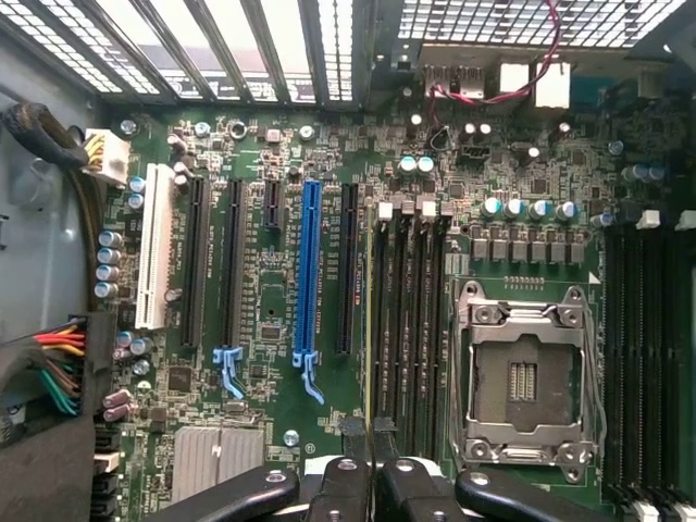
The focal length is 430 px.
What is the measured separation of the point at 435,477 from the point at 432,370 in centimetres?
13.4

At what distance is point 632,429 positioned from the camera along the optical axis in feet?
0.731

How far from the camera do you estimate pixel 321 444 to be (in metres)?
0.226

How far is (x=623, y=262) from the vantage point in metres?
0.231

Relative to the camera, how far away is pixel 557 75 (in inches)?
8.18

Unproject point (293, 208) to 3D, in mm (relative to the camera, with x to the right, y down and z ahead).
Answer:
(-30, -32, 235)

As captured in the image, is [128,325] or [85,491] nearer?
[85,491]

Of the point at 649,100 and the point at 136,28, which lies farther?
the point at 649,100

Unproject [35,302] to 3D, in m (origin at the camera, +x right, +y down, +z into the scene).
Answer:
(-0.146, 0.017, 0.198)

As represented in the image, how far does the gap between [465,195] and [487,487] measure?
6.91 inches

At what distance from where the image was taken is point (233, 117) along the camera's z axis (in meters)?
0.239

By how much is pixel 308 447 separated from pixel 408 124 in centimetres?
18.1

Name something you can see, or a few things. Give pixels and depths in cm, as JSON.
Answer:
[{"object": "empty processor socket", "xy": [527, 371], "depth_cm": 22.6}]

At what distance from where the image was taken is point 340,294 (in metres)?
0.226

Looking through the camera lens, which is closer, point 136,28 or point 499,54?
point 136,28

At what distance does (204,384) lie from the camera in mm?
229

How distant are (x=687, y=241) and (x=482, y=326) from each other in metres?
0.121

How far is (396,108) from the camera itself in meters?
0.238
